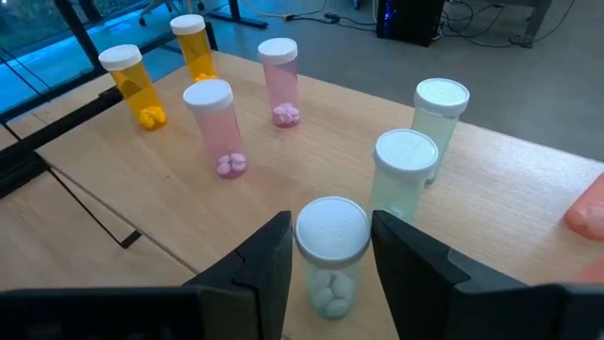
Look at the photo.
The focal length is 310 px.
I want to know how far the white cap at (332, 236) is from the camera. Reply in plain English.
I'd say 0.100 m.
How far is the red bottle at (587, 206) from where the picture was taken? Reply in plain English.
Roughly 0.161 m from the viewpoint.
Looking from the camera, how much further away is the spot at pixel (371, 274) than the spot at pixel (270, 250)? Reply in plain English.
About 0.082 m further away.
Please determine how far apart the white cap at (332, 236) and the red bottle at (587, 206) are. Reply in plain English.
Somewhere around 0.153 m.
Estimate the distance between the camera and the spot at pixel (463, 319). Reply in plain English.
It's 0.055 m away.
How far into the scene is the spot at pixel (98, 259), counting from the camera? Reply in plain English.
About 0.333 m from the camera.
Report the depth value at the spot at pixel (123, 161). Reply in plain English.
That's 0.224 m.
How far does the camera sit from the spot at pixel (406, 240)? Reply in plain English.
Approximately 0.079 m.
